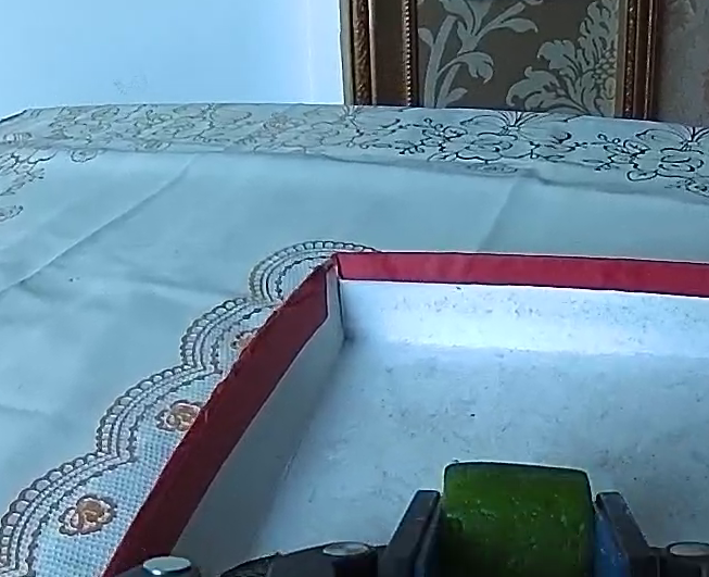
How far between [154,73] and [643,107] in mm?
611

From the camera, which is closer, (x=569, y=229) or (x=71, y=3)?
(x=569, y=229)

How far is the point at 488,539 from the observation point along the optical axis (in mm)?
133

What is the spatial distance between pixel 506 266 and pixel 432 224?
12.2 centimetres

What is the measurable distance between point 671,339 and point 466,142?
27.4 cm

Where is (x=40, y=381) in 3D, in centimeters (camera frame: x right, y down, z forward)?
(-12.2, 3.4, 29.6)

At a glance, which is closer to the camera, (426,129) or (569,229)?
(569,229)

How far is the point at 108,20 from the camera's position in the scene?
0.788m

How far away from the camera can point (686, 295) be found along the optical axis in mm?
259

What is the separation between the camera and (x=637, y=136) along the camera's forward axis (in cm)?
50.5

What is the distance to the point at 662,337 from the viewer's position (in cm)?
26.5

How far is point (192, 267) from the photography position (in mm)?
371

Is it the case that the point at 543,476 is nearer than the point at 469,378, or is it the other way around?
the point at 543,476

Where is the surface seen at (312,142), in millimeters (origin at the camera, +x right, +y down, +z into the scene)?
(-30, -96, 534)

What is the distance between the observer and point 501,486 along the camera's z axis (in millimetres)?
140

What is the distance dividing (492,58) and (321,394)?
2.331ft

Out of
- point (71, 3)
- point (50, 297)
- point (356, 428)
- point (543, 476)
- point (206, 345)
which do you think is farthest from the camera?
point (71, 3)

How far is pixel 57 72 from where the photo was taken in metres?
0.795

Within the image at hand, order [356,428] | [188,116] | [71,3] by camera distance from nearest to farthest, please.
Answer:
1. [356,428]
2. [188,116]
3. [71,3]

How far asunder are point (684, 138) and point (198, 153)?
0.319 m

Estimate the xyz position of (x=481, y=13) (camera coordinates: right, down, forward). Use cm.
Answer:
(13.3, -30.7, 86.3)

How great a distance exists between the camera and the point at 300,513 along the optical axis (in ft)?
0.726

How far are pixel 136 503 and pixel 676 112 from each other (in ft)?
3.435
